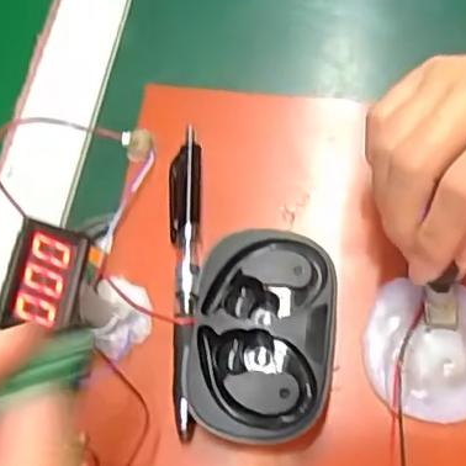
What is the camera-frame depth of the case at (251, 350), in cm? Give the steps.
Edges: (261, 229), (261, 444)
True span parallel to the image plane ≈ 9.2 cm
Apparent span = 444 - 229 = 215 px
Focal length ≈ 700 px
Depth = focal length × true span / apparent span = 700 × 9.2 / 215 = 30.0 cm
